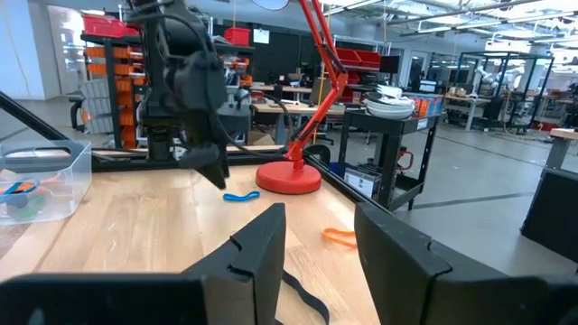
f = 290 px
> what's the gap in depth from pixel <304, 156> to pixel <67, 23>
About 4.22 m
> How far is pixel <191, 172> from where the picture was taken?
About 0.68 m
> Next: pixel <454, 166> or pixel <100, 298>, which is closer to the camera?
Pixel <100, 298>
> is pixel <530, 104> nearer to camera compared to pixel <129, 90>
No
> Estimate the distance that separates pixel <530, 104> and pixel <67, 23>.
About 8.55 m
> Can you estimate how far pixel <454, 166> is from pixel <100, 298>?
About 4.35 m
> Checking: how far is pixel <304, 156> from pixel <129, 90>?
About 2.12 m
